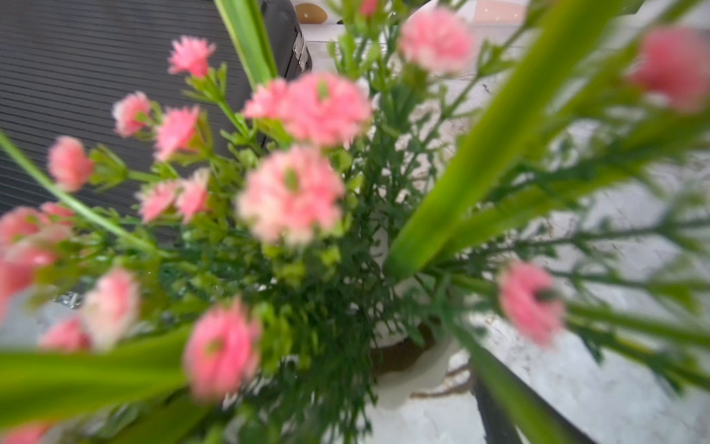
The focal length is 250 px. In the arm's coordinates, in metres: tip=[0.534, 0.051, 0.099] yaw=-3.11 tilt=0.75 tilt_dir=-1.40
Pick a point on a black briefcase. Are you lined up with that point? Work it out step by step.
Black briefcase: at (82, 51)
Going straight down, the gripper lands at: (365, 334)
Error right in the picture ≈ -0.197 m
Error up in the picture ≈ 0.179 m
Picture right, in the arm's axes = (cos(yaw), sin(yaw)) = (cos(-3.11), sin(-3.11)) = (-1.000, -0.032)
Picture up, in the arm's axes = (-sin(yaw), cos(yaw)) = (0.032, -1.000)
Move = error right × picture right + error up × picture up = -0.197 × (-1.000, -0.032) + 0.179 × (0.032, -1.000) = (0.203, -0.173) m
New position = tip + move = (0.534, 0.051) + (0.203, -0.173) = (0.737, -0.122) m
Length of the move = √(0.203² + (-0.173)²) = 0.267 m
Lined up (within 0.02 m)? 0.267 ≥ 0.02, so no
